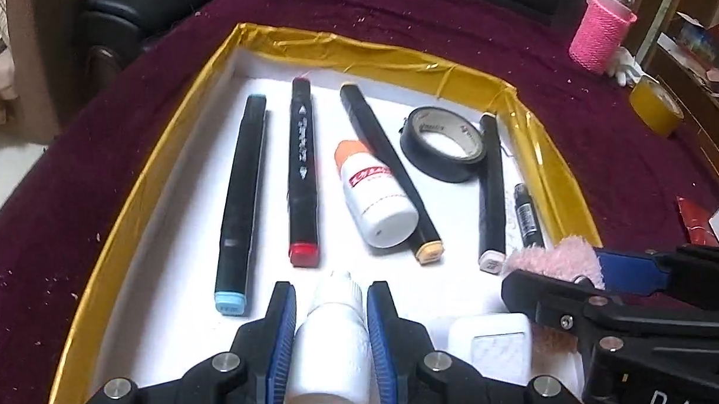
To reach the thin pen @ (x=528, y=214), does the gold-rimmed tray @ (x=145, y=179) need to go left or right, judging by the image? right
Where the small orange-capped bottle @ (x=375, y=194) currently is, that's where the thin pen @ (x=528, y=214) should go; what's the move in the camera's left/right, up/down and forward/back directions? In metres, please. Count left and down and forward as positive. 0.10, -0.01, -0.03
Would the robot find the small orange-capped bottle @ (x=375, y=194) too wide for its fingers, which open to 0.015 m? Yep
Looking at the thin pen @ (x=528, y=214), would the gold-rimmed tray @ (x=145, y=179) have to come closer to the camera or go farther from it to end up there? farther
